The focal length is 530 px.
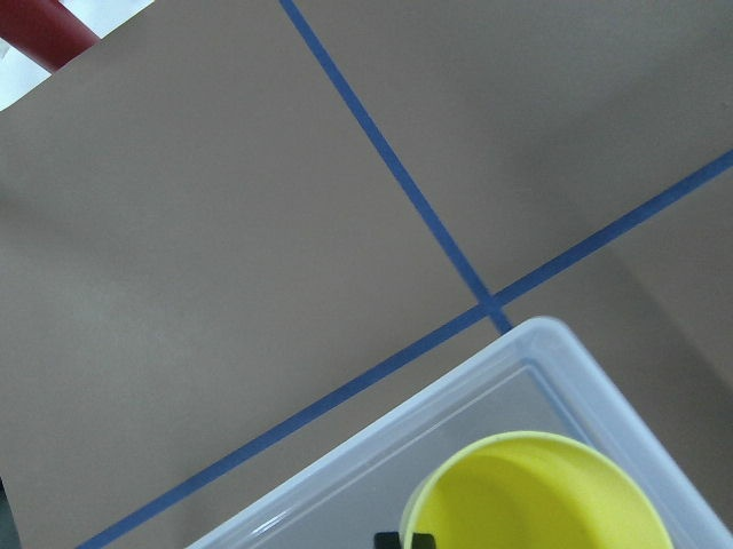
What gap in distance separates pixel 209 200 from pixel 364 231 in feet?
0.432

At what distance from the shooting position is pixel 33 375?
414 mm

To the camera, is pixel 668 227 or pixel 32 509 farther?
pixel 32 509

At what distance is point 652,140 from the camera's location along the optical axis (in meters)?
0.347

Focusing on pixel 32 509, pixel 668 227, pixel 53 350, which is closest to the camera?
pixel 668 227

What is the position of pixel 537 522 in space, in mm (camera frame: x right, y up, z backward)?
(73, -104, -227)

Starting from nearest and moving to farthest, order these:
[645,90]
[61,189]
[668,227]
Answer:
[668,227] → [645,90] → [61,189]

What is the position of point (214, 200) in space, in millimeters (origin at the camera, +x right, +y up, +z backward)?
(-119, 60, -417)

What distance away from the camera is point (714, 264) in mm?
318

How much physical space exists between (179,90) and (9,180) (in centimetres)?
17.7

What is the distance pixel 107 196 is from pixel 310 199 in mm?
182

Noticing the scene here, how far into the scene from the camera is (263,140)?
421 millimetres

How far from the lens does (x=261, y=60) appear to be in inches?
17.43

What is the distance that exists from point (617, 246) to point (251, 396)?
0.260 meters

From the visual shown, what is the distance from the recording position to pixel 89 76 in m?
0.486

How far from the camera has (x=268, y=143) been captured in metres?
0.419

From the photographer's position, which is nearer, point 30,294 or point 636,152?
point 636,152

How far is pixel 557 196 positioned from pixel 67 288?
1.249 ft

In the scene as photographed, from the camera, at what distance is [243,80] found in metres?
0.442

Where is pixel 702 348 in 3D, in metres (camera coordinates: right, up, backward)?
(0.194, -0.041, -0.307)

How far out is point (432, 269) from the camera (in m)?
0.360

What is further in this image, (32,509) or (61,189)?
(61,189)

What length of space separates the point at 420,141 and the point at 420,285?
0.109 meters
